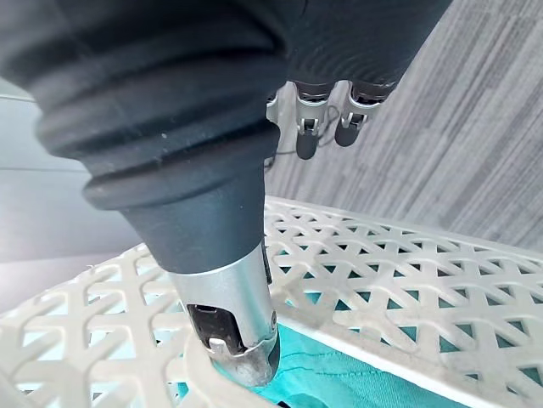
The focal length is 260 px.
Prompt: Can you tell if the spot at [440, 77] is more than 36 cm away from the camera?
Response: yes

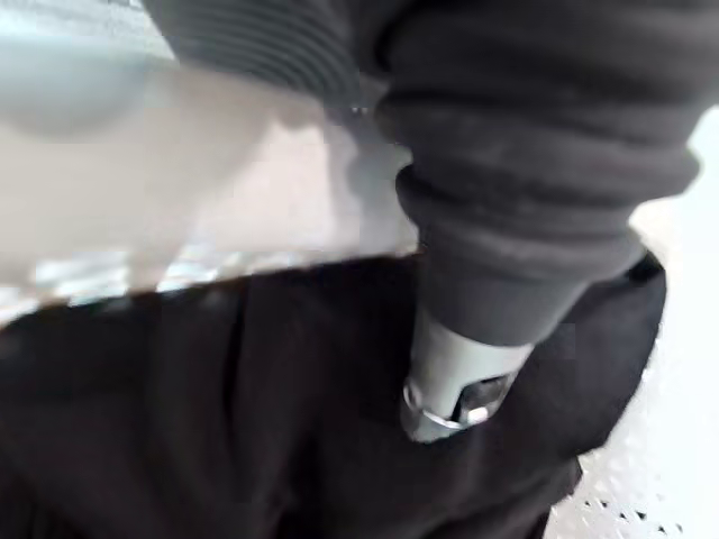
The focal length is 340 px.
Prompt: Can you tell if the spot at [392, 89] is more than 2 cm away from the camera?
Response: yes

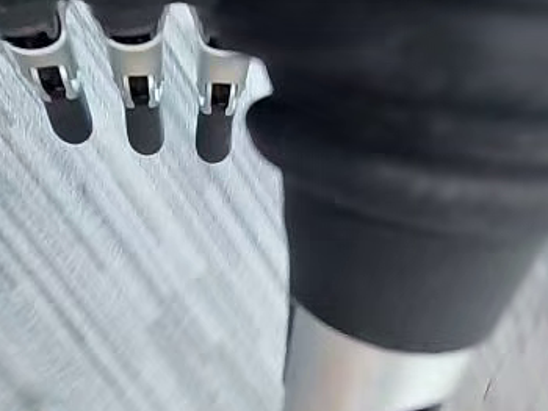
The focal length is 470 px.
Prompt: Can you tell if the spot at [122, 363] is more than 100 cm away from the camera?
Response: no

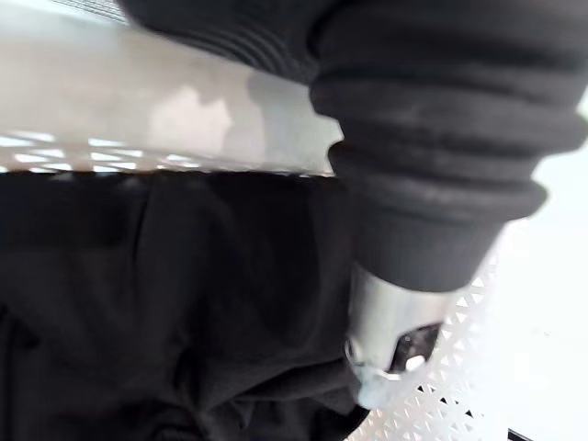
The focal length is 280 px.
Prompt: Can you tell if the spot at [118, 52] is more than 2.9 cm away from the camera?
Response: yes

